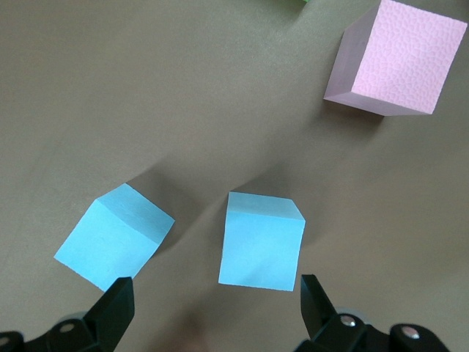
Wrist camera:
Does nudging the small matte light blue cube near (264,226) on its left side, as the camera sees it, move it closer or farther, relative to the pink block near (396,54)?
Closer
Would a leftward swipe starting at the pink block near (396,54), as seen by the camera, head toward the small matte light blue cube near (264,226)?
Yes
